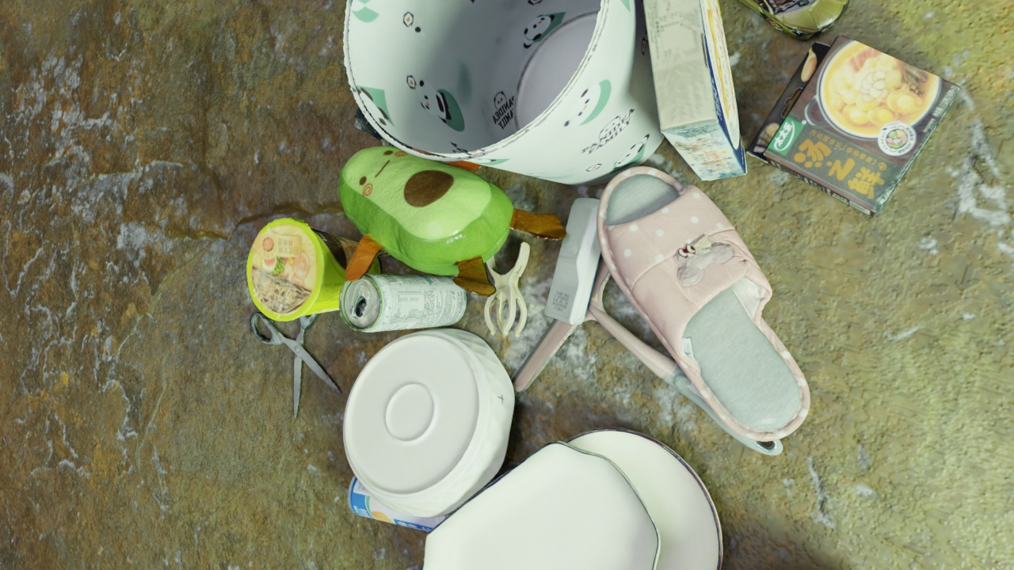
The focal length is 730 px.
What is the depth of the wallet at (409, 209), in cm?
83.7
